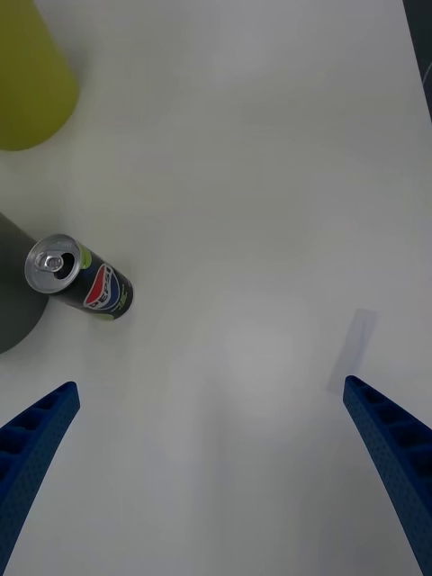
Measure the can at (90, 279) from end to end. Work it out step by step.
Actual span ≈ 11.0 cm
Edge pixels: (28, 253), (133, 298)
Span in pixels = √((133 - 28)² + (298 - 253)²) = 114 px
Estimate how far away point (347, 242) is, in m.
0.342
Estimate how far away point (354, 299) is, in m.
0.325
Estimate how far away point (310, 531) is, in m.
0.281
